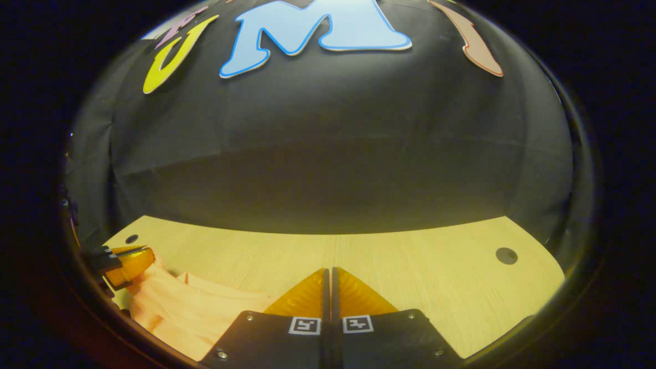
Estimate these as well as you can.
Of the spot at (419,124) and the table at (428,265), which has the smaller depth? Answer: table at (428,265)
How far from the camera would you say the spot at (321,112) is (millimetres)? Answer: 267
How far does the camera sit from the spot at (274,239) (millimetres)? Answer: 327
Is the spot at (198,240) further back in the scene than the spot at (366,314)? (Y/N) Answer: Y
What is the Euclidean distance between the table at (428,265) and the spot at (230,203) (millimetres)? Answer: 406
